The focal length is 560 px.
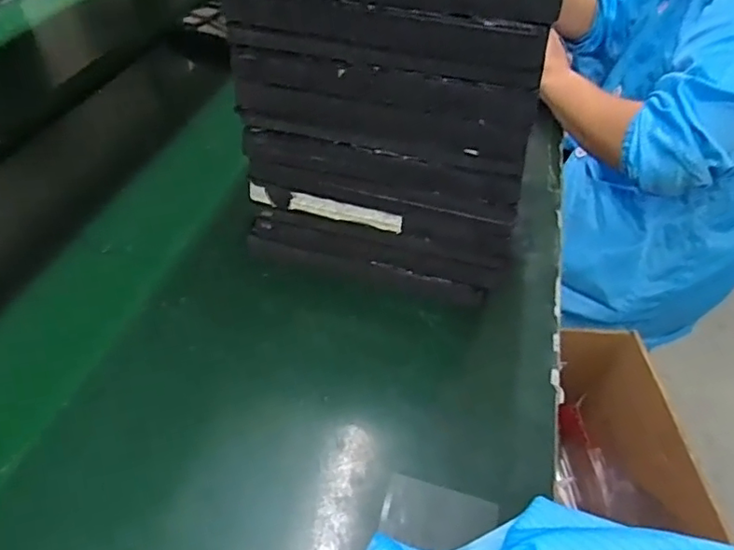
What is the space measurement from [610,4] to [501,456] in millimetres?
950

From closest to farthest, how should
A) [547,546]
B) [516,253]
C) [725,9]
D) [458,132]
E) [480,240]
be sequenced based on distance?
[547,546] → [458,132] → [480,240] → [516,253] → [725,9]

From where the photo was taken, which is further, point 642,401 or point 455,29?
point 642,401

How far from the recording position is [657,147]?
686mm

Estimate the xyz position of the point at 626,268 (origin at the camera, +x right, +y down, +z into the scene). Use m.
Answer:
(0.386, -0.009, 0.875)

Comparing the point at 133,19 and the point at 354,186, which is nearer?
the point at 354,186

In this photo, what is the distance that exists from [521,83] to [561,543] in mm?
304

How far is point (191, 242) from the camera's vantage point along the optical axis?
595 millimetres

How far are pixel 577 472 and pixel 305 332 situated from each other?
1.903ft

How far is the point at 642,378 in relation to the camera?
2.502 feet

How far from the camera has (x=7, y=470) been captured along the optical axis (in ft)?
1.28

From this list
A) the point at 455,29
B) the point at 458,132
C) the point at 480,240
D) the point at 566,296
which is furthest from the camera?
the point at 566,296

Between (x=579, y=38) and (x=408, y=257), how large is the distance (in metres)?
0.79

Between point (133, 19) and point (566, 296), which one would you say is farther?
point (133, 19)

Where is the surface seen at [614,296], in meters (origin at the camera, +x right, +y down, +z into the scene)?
(0.369, 0.034, 0.874)

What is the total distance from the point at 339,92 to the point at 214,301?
227 millimetres

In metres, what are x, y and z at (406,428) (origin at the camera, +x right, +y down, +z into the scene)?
(0.032, 0.130, 0.472)

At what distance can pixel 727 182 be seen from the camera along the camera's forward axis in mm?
814

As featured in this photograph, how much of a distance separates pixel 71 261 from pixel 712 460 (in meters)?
1.32

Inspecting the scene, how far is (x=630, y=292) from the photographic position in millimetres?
872

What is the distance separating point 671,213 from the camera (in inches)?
33.74

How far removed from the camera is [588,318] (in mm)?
890

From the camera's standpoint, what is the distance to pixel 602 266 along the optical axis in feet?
2.88
